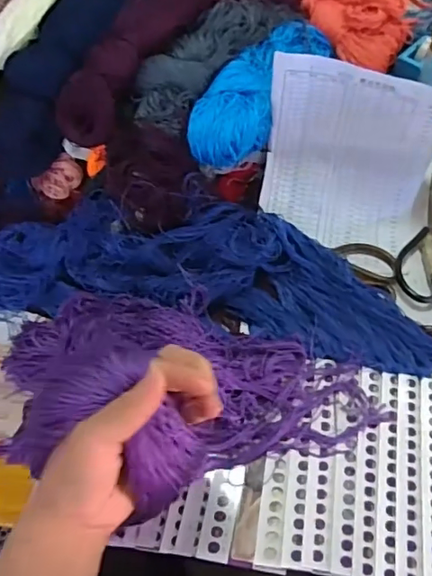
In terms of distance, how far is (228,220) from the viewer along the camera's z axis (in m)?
0.65

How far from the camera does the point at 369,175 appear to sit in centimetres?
66.1

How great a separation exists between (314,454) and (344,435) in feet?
0.12

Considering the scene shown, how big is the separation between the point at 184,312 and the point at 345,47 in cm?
49.1

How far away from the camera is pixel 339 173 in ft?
2.18

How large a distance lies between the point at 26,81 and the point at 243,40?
10.47 inches

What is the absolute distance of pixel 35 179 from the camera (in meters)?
0.68

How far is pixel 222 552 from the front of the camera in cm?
51.1

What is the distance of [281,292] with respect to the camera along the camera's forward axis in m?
0.63

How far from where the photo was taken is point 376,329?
1.911 feet

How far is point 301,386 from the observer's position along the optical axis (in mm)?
577

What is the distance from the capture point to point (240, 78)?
617 mm

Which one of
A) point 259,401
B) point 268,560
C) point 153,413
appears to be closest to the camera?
point 153,413

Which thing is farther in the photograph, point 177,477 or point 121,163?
point 121,163

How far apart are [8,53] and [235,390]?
45.8 centimetres

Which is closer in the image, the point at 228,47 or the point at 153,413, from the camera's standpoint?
the point at 153,413

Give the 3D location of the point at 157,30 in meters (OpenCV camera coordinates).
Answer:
(-0.072, -0.331, 0.665)

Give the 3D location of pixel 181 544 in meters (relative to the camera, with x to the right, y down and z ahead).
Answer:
(-0.030, 0.243, 0.517)

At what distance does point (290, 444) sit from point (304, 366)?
0.09 meters

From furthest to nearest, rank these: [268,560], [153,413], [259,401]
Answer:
1. [259,401]
2. [268,560]
3. [153,413]

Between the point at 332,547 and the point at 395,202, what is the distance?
0.43 m

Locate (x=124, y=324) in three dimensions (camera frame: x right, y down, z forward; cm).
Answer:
(-9.5, 3.8, 57.9)

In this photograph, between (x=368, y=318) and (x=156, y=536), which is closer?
(x=156, y=536)
